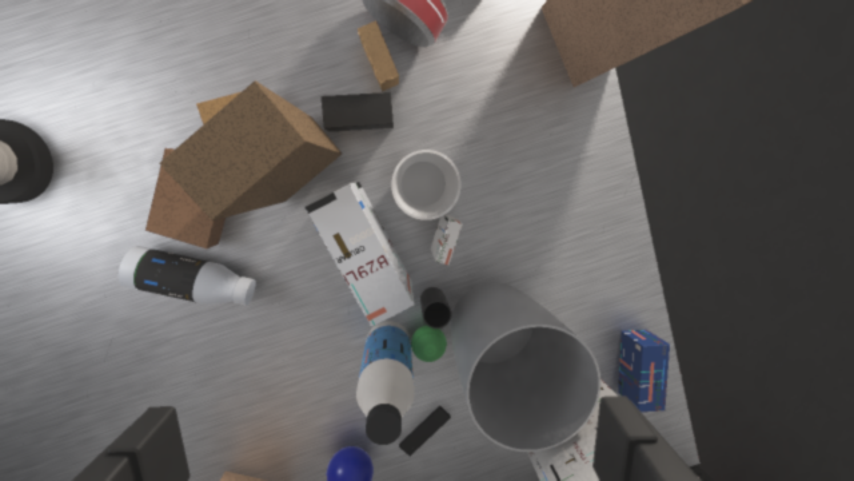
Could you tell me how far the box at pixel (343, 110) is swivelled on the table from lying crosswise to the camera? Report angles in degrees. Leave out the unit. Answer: 4
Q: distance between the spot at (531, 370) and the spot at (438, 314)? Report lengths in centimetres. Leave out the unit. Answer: 12.6
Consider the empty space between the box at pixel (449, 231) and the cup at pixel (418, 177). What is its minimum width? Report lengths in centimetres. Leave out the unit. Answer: 0.5
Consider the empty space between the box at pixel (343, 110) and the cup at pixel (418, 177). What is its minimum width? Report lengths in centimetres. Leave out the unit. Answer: 3.8
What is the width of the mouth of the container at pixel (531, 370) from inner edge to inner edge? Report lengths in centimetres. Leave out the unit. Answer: 11.5
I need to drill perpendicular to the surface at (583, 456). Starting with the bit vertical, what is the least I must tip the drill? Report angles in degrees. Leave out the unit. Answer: 90
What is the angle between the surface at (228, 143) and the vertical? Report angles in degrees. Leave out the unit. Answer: 90
